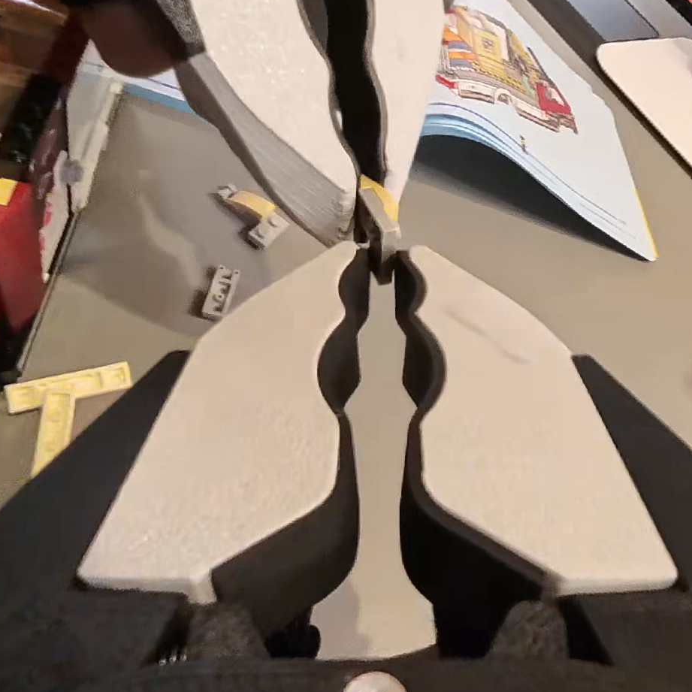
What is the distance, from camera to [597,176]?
31.4 centimetres

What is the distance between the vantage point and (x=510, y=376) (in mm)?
90

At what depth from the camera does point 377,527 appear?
0.198 meters

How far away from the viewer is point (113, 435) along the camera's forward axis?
85 mm

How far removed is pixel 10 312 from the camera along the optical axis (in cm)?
17.3

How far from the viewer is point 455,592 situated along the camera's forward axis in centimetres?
7.5

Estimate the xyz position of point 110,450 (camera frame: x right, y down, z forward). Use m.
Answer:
(-0.030, 0.013, 0.082)

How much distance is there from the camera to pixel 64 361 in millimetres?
193

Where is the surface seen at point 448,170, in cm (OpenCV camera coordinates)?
(5.3, -9.0, 29.3)

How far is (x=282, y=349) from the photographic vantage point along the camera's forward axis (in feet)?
0.319

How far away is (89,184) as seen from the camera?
20.8 cm
